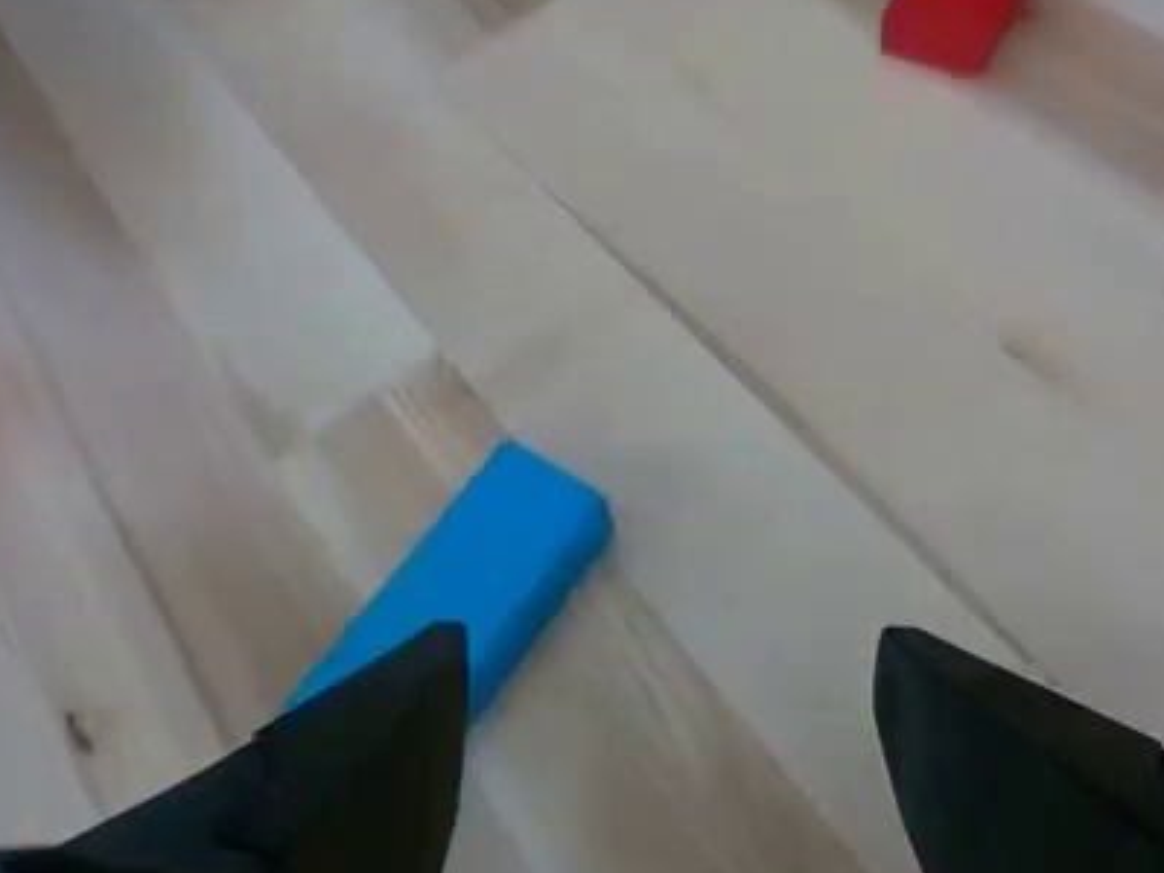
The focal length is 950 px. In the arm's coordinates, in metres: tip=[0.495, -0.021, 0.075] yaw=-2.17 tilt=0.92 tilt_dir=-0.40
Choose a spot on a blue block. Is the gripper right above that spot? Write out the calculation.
Blue block: at (471, 570)
Going straight down, the gripper lands at: (737, 787)
Gap right in the image ≈ -0.042 m
Gap up in the image ≈ 0.034 m
Image right, in the arm's axes = (cos(yaw), sin(yaw)) = (cos(-2.17), sin(-2.17)) = (-0.564, -0.826)
Image up, in the arm's axes = (-sin(yaw), cos(yaw)) = (0.826, -0.564)
Move = gap right * image right + gap up * image up = -0.042 * (-0.564, -0.826) + 0.034 * (0.826, -0.564) = (0.052, 0.016) m
New position = tip + move = (0.495, -0.021) + (0.052, 0.016) = (0.547, -0.005) m
Length of the move = sqrt(0.052^2 + 0.016^2) = 0.054 m
Lined up (within 0.02 m)? 0.054 >= 0.02, so no
